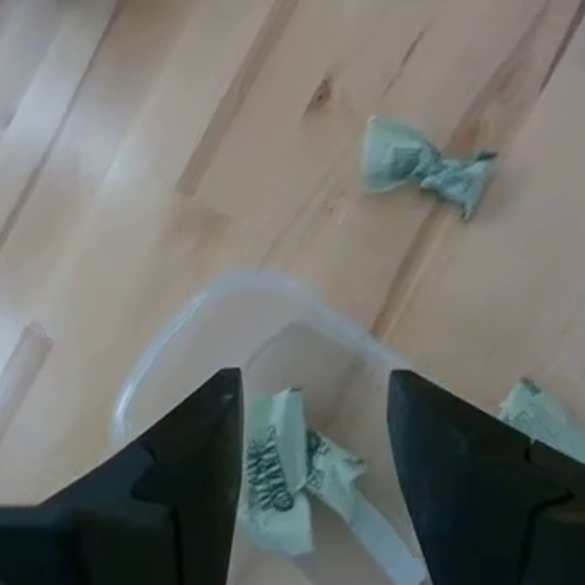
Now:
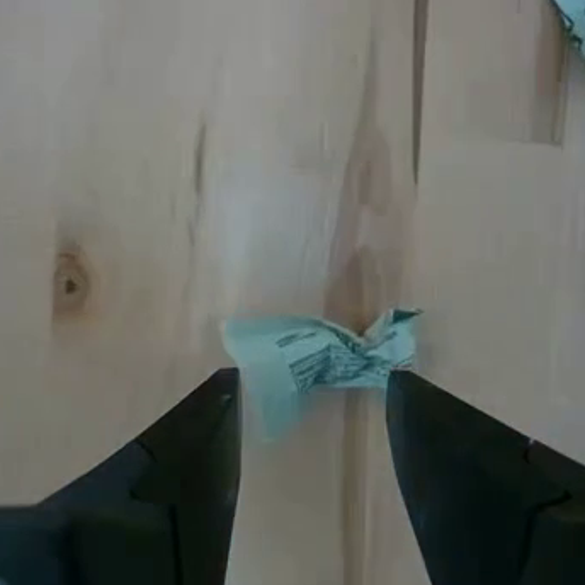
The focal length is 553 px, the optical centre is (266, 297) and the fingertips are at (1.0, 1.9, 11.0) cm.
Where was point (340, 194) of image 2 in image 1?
[483, 86]
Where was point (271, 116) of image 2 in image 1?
[460, 36]
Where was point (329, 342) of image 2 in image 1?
[423, 147]
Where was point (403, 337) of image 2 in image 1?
[480, 169]
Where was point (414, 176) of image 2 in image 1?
[541, 86]
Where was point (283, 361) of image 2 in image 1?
[391, 144]
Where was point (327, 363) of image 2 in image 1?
[416, 157]
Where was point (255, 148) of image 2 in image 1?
[443, 51]
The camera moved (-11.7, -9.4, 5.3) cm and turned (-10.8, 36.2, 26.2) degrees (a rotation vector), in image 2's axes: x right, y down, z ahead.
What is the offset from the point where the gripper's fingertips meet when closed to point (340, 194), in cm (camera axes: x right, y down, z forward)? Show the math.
Same point in image 1: (483, 86)
Lens distortion: small
Without the rotation = (483, 86) rotated by (10.8, -36.2, -26.2) degrees = (-23, -49)
Shift in x = -23 - 340 = -363 px
Pixels from centre = -23 - 266 = -289 px
Depth = (focal length * move right - pixels from centre * move ahead) / shift = (553 * (-11.7) - (-289) * 5.3) / (-363) = (-6470.1 - (-1531.7)) / (-363) = -4938.4 / (-363) = 13.6 cm
Right of the camera = (x - centre x) * depth / focal length = (340 - 266) * 13.6 / 553 = 1.8 cm
Down from the camera = (y - centre y) * depth / focal length = (194 - 297) * 13.6 / 553 = -2.5 cm
Offset = (right, down, depth) - fingertips = (1.8, -2.5, 13.6) - (1.0, 1.9, 11.0) = (0.8, -4.4, 2.6) cm
Between the fingers? no
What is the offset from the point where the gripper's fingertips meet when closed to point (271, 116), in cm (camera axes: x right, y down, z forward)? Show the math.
Same point in image 1: (460, 36)
Lens distortion: small
Without the rotation = (460, 36) rotated by (10.8, -36.2, -26.2) degrees = (-81, -109)
Shift in x = -81 - 271 = -352 px
Pixels from centre = -81 - 266 = -347 px
Depth = (focal length * move right - pixels from centre * move ahead) / shift = (553 * (-11.7) - (-347) * 5.3) / (-352) = (-6470.1 - (-1839.1)) / (-352) = -4631 / (-352) = 13.2 cm
Right of the camera = (x - centre x) * depth / focal length = (271 - 266) * 13.2 / 553 = 0.1 cm
Down from the camera = (y - centre y) * depth / focal length = (116 - 297) * 13.2 / 553 = -4.3 cm
Offset = (right, down, depth) - fingertips = (0.1, -4.3, 13.2) - (1.0, 1.9, 11.0) = (-0.9, -6.2, 2.2) cm
Between the fingers? no
